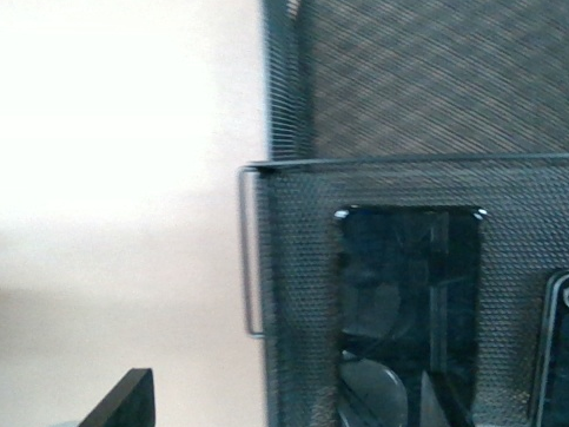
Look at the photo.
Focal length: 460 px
Operator: Find the real distance, not the image one, between pixel (362, 342) and pixel (50, 383). Report lengths in cm. Return JSON.
Robot: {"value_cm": 33.0}
Operator: Find the real distance, not the image one, between pixel (128, 408) and pixel (239, 425). Report lengths in cm. Return JSON.
Robot: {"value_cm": 29.2}
Operator: Find the real distance, not the image one, between pixel (26, 360) and pixel (457, 135). Report lengths in cm. Return JSON.
Robot: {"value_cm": 42.1}
